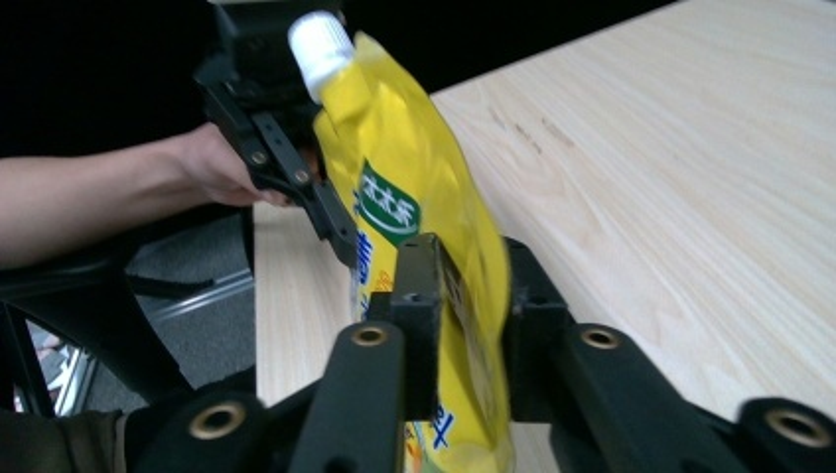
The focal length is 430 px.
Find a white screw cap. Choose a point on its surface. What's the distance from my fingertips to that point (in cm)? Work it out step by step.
Where the fingertips would meet: pixel (451, 269), depth ≈ 11.2 cm
White screw cap: pixel (318, 36), depth ≈ 15.2 cm
Ahead = object depth - fingertip depth = 15.2 - 11.2 = 4.0 cm
Right of the fingertips ≈ -4.4 cm
Down from the fingertips ≈ -8.0 cm
Distance = √(ahead² + right² + down²) = √(4.0² + (-4.4)² + (-8.0)²) = 10.0 cm
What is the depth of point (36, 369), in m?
1.103
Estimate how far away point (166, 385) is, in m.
0.541
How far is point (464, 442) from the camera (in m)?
0.100
